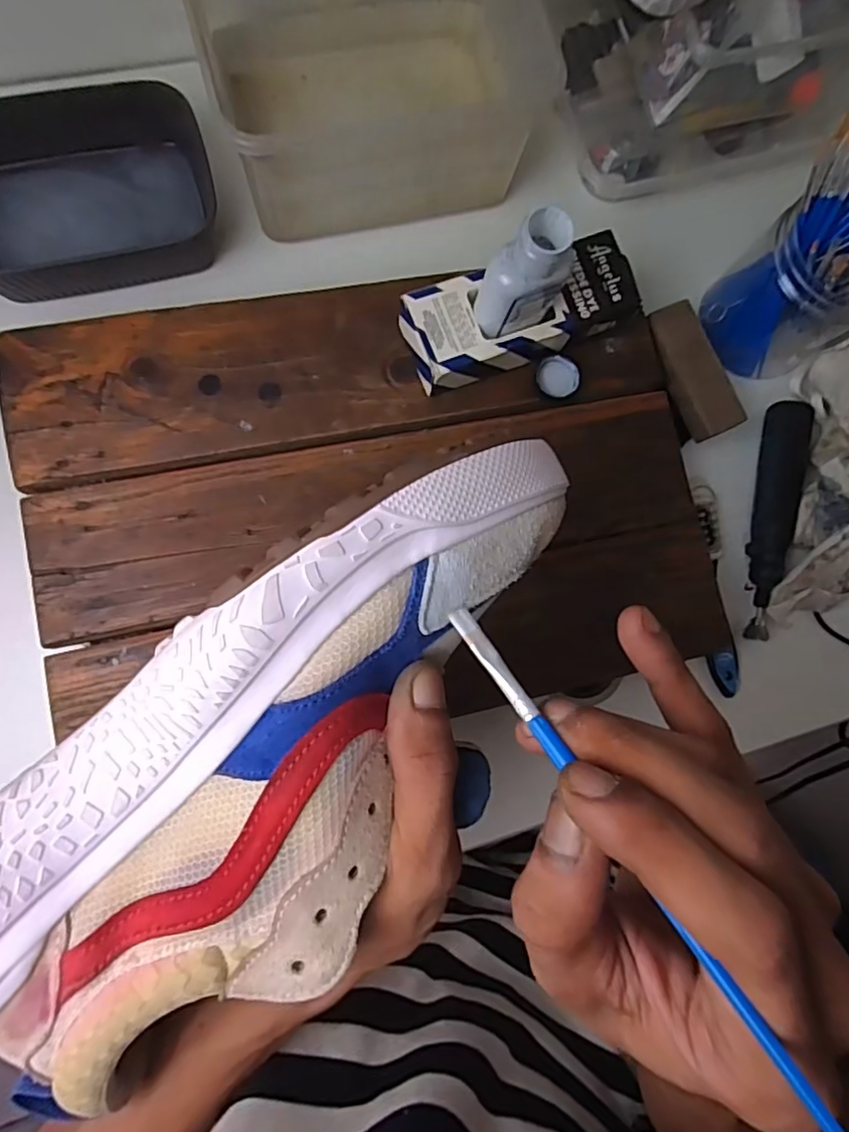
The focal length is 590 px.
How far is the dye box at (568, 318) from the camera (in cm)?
37.2
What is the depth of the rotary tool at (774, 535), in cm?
42.8
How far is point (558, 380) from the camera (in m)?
0.381
